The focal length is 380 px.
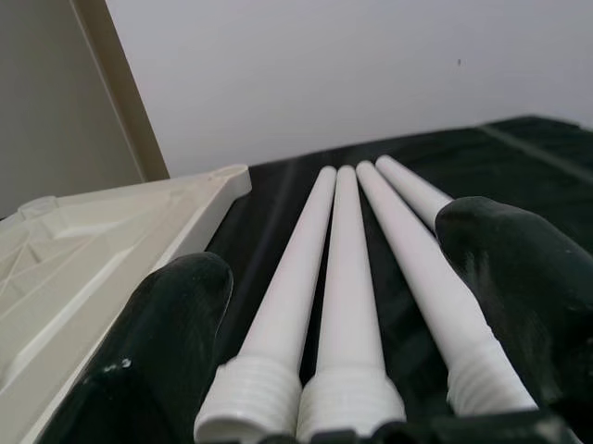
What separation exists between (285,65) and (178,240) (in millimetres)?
359

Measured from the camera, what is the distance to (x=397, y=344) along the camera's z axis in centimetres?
21.4

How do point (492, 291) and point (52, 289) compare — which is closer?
point (492, 291)

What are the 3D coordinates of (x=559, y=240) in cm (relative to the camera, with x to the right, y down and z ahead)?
(4.6, 0.4, 6.6)

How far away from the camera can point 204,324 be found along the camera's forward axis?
0.078m

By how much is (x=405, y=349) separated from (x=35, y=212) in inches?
20.25

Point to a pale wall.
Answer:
(324,74)

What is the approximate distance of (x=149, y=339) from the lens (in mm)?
62

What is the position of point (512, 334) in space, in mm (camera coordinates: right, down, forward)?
(41, 22, 72)

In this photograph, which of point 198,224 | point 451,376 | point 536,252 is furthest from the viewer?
point 198,224

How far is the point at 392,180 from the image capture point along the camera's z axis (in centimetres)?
43.1

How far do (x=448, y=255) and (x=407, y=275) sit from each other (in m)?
0.154

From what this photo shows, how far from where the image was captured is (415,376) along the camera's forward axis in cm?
19.1

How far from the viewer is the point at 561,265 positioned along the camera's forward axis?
0.061m

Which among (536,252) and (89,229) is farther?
(89,229)

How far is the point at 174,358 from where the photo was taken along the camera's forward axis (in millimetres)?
66

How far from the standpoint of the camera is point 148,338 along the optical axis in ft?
0.202

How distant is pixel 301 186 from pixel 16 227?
37.5 centimetres
